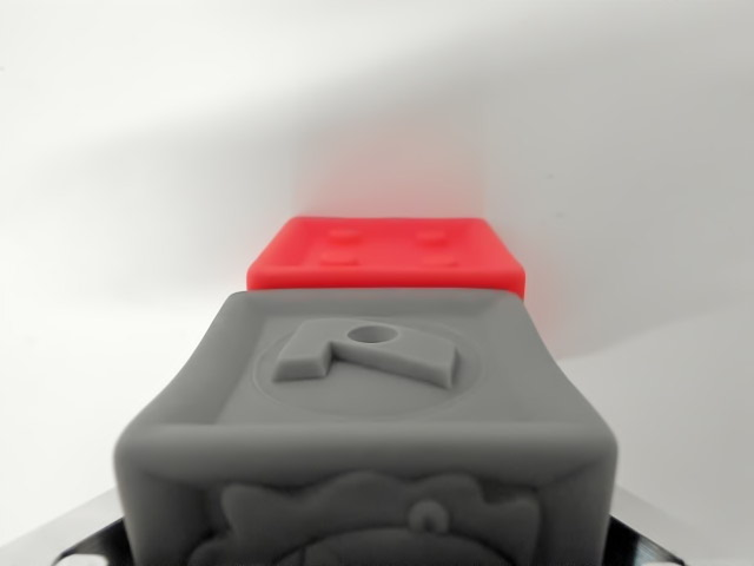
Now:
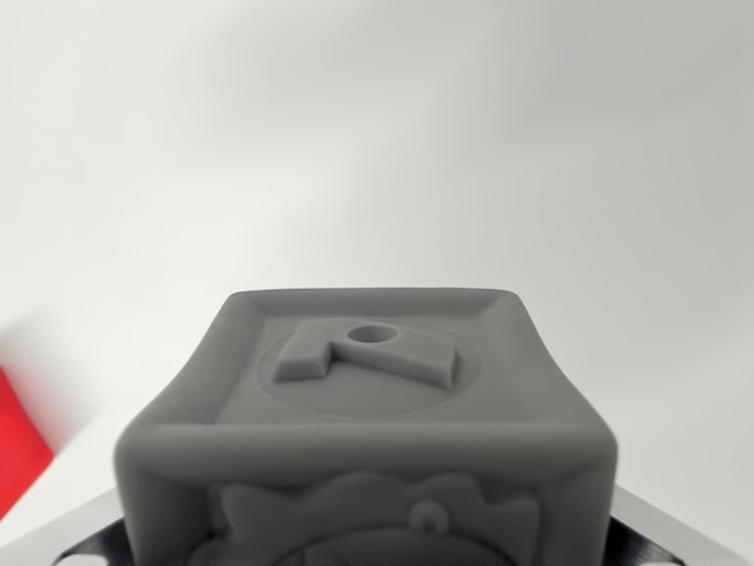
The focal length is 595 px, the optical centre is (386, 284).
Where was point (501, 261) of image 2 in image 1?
out of view
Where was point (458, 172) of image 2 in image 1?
out of view
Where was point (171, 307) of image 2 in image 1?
out of view
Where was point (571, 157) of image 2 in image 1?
out of view
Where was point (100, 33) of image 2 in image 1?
out of view
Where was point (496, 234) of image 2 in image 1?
out of view
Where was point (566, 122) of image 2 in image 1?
out of view
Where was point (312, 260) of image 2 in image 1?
out of view
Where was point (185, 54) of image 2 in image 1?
out of view
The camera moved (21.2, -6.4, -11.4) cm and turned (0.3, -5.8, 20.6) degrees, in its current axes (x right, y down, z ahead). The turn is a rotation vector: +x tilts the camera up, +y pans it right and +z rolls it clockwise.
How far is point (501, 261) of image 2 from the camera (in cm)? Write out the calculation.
Match in image 1: out of view, so can't triangulate
Estimated depth ≈ 25.9 cm
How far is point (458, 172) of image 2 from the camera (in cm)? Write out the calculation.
Match in image 1: out of view, so can't triangulate
Estimated depth ≈ 24.8 cm
